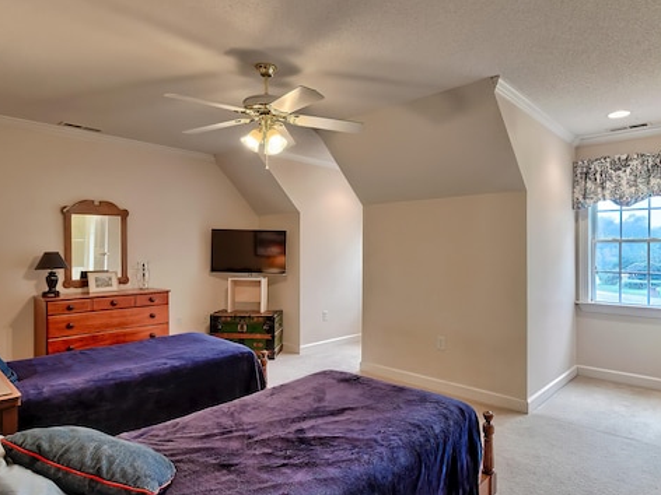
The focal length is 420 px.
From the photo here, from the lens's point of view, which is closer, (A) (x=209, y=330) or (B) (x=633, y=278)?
(B) (x=633, y=278)

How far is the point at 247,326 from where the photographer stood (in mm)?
5127

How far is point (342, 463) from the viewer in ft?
4.65

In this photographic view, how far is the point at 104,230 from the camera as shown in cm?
463

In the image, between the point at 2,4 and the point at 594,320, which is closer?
the point at 2,4

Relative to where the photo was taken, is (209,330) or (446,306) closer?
(446,306)

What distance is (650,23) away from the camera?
6.78ft

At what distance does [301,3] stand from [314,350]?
13.8ft

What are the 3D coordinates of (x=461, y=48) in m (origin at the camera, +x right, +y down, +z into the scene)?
(0.75, -1.13, 2.39)

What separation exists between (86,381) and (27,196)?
99.8 inches

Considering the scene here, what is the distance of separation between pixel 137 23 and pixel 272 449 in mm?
2149

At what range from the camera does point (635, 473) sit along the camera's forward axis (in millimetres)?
2332

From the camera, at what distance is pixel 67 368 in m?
2.68

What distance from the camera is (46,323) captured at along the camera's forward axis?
12.6 feet

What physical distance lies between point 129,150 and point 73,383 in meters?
3.05

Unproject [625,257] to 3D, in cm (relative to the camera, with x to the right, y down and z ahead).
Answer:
(292, 11, 398)

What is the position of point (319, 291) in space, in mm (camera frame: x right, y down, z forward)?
(-126, 590, 5590)

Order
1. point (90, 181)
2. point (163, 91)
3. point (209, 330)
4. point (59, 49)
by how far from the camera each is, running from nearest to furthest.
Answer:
point (59, 49)
point (163, 91)
point (90, 181)
point (209, 330)

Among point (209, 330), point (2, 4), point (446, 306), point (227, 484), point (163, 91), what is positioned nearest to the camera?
point (227, 484)

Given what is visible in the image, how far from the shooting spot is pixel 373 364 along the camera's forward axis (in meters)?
4.47

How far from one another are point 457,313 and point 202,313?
3201 mm

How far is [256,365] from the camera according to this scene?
306 cm

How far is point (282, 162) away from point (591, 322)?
150 inches
